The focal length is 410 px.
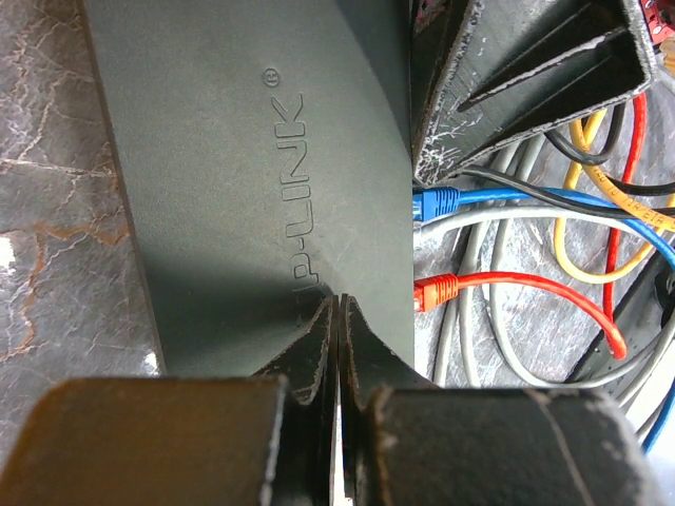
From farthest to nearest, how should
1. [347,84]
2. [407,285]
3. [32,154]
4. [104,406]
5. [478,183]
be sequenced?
[478,183], [407,285], [347,84], [32,154], [104,406]

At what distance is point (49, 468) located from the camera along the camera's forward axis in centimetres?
2.9

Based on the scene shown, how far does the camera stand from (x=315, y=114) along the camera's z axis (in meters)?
0.136

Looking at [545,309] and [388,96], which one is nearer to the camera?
[388,96]

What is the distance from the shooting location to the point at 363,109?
14.4 cm

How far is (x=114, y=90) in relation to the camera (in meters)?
0.111

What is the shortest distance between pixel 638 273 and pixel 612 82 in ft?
0.914

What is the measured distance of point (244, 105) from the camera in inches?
4.94

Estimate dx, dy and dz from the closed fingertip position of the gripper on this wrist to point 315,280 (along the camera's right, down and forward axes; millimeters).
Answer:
(-8, -9, 0)

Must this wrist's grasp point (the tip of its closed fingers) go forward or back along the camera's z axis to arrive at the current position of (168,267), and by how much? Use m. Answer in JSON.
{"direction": "back", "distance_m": 0.023}

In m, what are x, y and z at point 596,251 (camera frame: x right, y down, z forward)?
(0.185, -0.002, 0.299)

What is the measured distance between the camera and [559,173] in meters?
0.253

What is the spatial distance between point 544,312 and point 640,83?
0.191m

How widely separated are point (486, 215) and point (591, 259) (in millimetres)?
148

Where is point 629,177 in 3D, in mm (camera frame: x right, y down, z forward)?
(196, -53, 281)

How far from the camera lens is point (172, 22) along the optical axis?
0.113m

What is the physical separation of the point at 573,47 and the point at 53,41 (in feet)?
0.478

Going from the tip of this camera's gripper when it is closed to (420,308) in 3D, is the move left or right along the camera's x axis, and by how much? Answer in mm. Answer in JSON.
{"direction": "right", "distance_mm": 37}

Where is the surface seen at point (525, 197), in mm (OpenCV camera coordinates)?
(92, -29, 207)

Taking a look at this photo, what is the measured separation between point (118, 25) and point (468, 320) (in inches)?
7.97

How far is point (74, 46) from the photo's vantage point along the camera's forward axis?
0.382 ft

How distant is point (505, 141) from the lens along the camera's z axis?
0.147m

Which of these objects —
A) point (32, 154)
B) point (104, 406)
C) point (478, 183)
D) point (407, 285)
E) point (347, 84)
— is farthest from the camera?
point (478, 183)

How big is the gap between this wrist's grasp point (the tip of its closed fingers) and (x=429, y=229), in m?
0.069

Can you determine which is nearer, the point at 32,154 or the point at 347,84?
the point at 32,154

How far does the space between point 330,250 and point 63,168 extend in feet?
0.284

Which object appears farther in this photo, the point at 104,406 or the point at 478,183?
the point at 478,183
